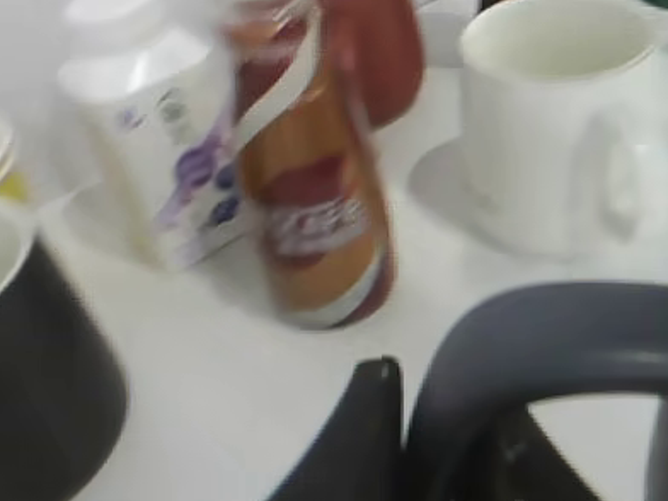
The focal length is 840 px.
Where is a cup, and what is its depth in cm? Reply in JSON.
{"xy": [566, 162], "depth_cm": 33.2}
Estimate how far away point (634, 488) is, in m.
0.275
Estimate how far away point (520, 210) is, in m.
0.353
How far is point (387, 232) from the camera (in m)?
0.342
